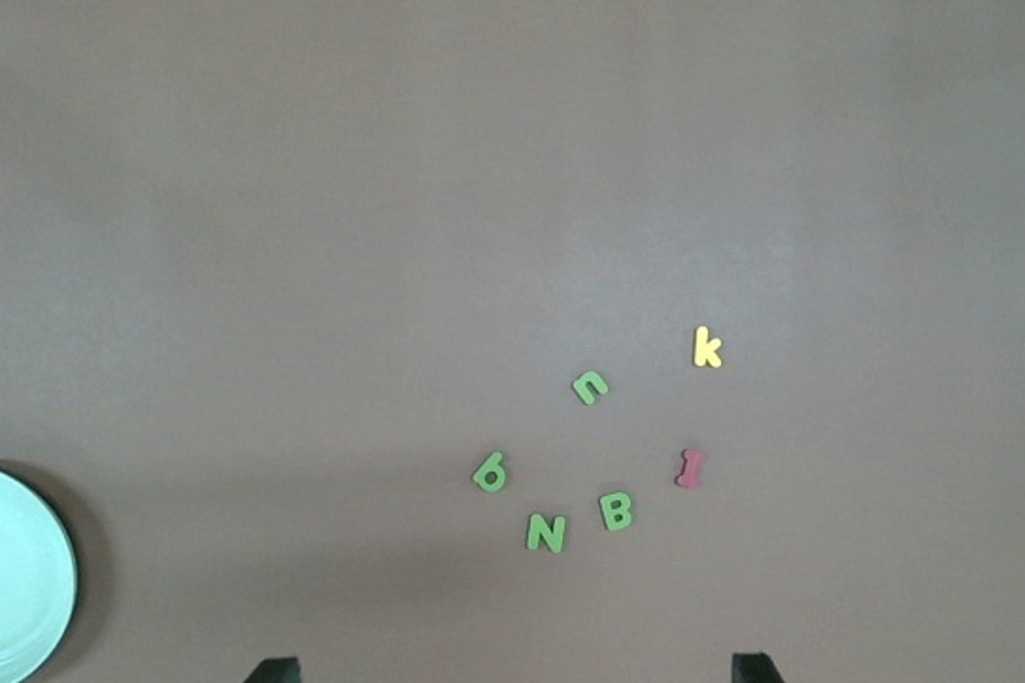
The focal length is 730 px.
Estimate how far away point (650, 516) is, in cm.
63.5
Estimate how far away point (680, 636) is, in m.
0.642
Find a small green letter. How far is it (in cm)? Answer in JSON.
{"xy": [489, 474], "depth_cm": 62.4}
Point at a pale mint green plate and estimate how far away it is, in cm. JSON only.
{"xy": [16, 548], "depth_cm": 60.8}
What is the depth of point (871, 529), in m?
0.644
